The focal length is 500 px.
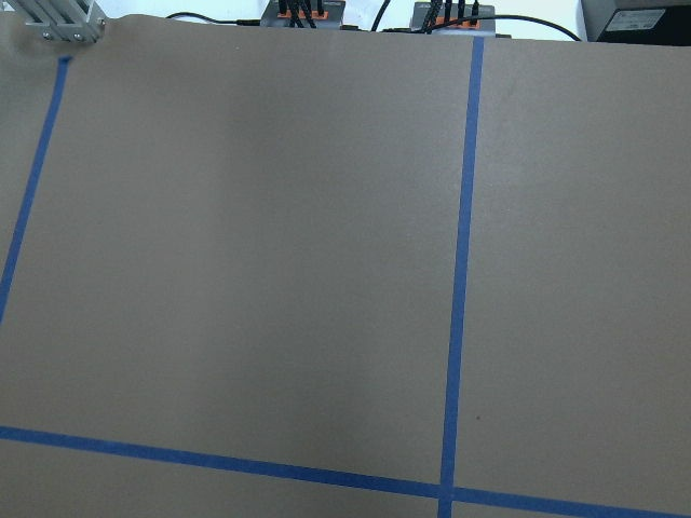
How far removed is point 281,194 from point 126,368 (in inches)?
7.75

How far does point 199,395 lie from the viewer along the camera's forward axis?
407mm

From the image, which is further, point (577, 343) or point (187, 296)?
point (187, 296)

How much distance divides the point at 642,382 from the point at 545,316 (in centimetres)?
8.7

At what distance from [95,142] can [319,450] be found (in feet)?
1.138

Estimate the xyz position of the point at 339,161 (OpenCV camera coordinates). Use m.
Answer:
(-0.006, -0.086, 0.449)

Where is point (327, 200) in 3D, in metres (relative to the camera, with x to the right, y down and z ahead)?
(-0.016, -0.050, 0.441)

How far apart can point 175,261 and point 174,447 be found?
0.504 ft

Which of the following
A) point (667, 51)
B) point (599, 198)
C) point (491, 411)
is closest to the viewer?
point (491, 411)

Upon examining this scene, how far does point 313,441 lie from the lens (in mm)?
392

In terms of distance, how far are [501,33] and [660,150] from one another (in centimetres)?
22.1

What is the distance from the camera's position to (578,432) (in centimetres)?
38.1

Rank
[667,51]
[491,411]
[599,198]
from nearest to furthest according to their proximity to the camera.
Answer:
[491,411] < [599,198] < [667,51]

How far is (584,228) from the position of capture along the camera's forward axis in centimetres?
41.9

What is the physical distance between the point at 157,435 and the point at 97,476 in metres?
0.056

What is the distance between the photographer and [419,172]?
441 millimetres

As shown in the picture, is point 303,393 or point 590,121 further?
point 590,121

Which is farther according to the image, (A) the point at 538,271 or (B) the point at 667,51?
(B) the point at 667,51

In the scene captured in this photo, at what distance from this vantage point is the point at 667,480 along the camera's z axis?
36.8 centimetres

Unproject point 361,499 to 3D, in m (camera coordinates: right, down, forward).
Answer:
(0.012, 0.185, 0.380)

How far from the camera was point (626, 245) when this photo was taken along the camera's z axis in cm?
41.3

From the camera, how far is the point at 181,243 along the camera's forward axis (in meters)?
0.440

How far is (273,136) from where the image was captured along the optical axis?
45.9 centimetres
